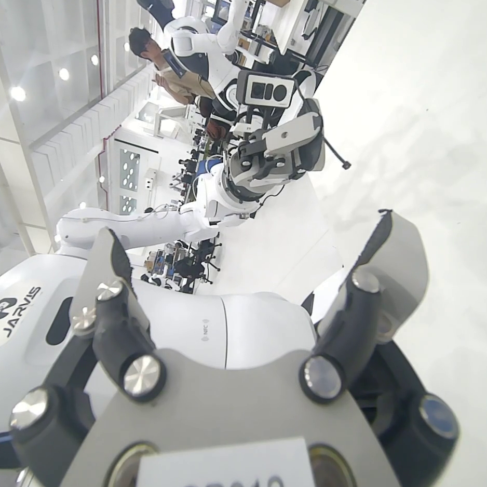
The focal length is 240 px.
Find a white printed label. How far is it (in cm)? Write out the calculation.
Location: (272, 471)
Opposite edges: (138, 470), (311, 470)
Size in pixels = 311 - 138 = 173 px
True size: about 3.2 cm
Distance = focal length * true size / size in pixels = 240 * 3.2 / 173 = 4.4 cm
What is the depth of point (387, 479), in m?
0.043
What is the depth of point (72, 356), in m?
0.074
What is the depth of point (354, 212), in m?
0.336
